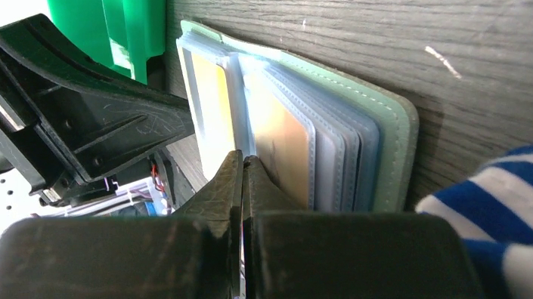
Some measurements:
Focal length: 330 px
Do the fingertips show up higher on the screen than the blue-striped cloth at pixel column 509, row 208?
Yes
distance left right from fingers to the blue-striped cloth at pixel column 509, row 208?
Right by 38 millimetres
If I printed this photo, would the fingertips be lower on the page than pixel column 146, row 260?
No
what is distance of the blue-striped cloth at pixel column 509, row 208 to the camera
44 millimetres
